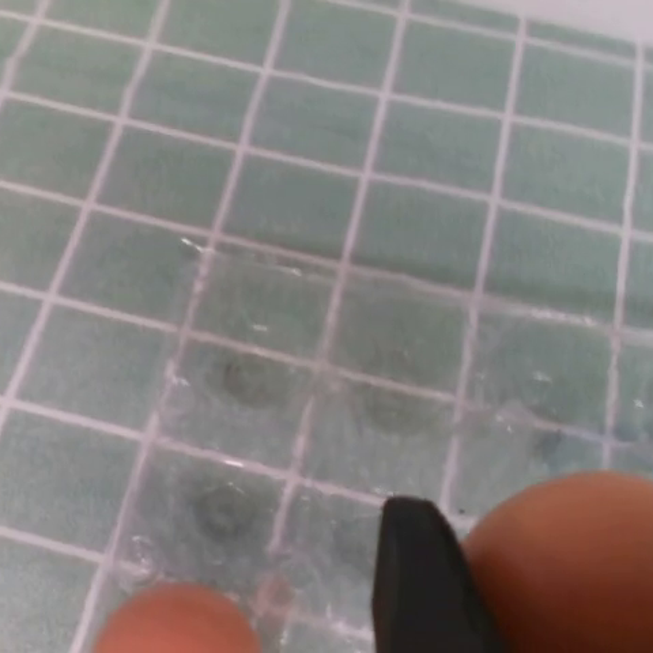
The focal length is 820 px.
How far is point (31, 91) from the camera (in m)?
0.32
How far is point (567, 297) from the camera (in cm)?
29.0
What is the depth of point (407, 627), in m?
0.08
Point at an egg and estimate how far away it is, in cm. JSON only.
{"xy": [182, 618], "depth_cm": 19.9}
